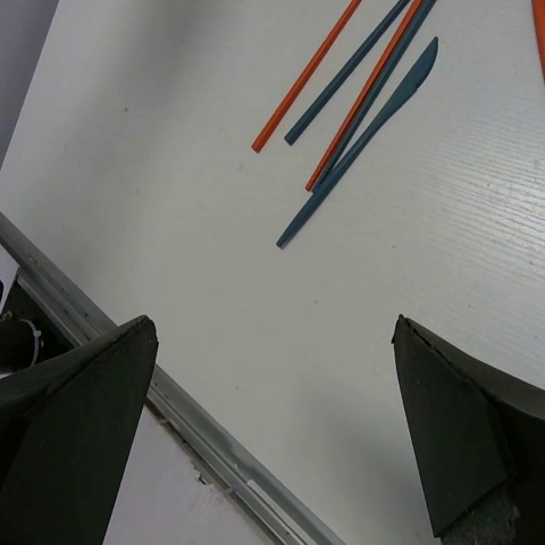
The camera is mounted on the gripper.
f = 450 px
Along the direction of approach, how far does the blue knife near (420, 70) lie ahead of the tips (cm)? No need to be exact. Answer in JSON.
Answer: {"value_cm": 23}
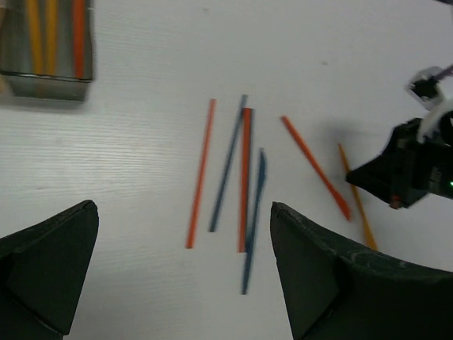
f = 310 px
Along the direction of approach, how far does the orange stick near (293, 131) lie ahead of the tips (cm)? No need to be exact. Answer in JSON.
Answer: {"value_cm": 25}
